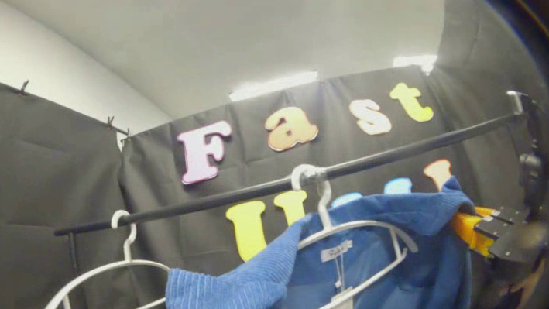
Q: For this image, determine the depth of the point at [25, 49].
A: The camera is 1.01 m from the point at [25, 49].
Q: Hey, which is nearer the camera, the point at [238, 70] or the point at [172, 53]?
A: Going with the point at [172, 53].
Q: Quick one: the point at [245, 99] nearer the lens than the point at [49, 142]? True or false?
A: False
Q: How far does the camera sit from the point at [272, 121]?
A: The point at [272, 121] sits about 1.27 m away.
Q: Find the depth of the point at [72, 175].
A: 0.84 m or so.
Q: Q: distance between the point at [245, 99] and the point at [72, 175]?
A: About 1.02 m apart.
